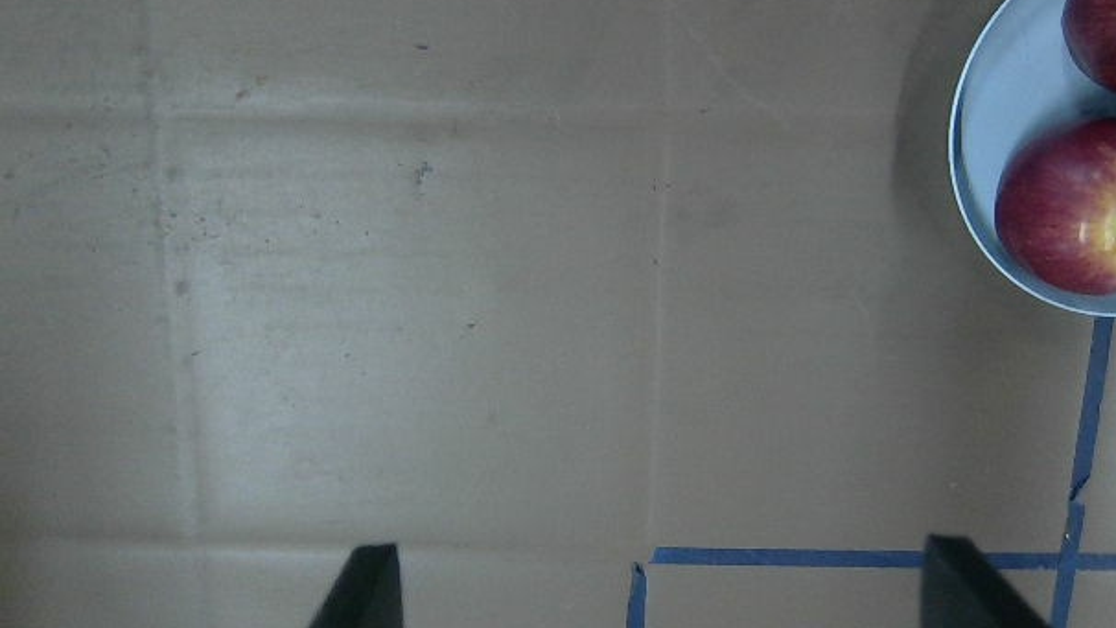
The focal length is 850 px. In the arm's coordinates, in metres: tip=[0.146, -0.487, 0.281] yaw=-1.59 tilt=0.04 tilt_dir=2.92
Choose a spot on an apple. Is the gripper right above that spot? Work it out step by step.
Apple: pixel (1087, 205)
Going straight down, the gripper lands at: (623, 292)
Offset right in the image ~ 0.195 m
Offset up in the image ~ 0.048 m
Image right, in the arm's axes = (cos(yaw), sin(yaw)) = (cos(-1.59), sin(-1.59)) = (-0.019, -1.000)
Image up, in the arm's axes = (-sin(yaw), cos(yaw)) = (1.000, -0.019)
Move = offset right * image right + offset up * image up = 0.195 * (-0.019, -1.000) + 0.048 * (1.000, -0.019) = (0.044, -0.196) m
New position = tip + move = (0.146, -0.487) + (0.044, -0.196) = (0.190, -0.683) m
Distance to move = sqrt(0.044**2 + (-0.196)**2) = 0.201 m
Lined up (within 0.02 m)? 0.201 >= 0.02, so no
